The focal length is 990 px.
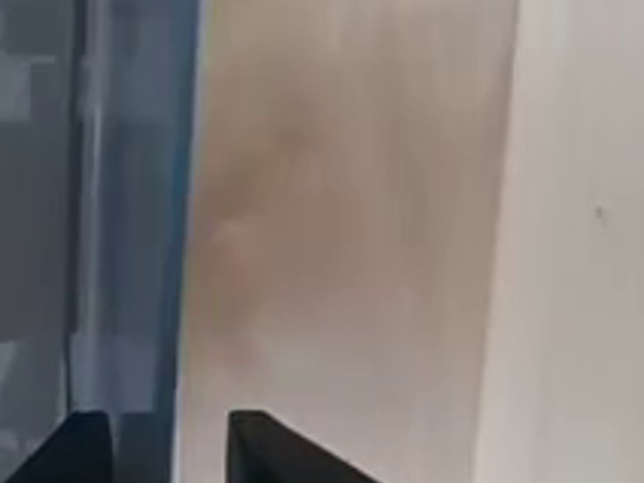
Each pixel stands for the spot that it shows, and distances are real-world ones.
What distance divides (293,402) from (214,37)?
0.058 meters

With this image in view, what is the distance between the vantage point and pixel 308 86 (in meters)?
0.149

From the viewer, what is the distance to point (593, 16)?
156 mm

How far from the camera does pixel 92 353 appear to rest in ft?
0.482

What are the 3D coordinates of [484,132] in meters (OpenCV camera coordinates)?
(0.023, -0.016, 0.156)

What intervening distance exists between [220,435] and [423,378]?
0.033m

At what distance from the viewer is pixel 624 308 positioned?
0.539 ft

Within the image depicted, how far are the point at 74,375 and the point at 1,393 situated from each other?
0.012m

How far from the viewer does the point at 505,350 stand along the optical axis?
0.162 m

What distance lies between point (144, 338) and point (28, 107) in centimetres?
3.9

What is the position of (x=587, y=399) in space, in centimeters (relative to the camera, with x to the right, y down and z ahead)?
(4.0, 2.5, 16.6)

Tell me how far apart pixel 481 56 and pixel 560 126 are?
0.052 feet

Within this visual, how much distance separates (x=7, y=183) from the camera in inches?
5.58

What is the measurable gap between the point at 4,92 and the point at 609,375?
0.103m

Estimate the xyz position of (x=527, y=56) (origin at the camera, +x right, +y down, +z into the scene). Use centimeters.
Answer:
(2.8, -2.7, 15.5)

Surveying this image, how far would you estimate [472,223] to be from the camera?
157 mm

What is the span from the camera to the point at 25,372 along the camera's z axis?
14.6 centimetres

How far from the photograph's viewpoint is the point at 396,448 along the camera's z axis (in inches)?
6.35
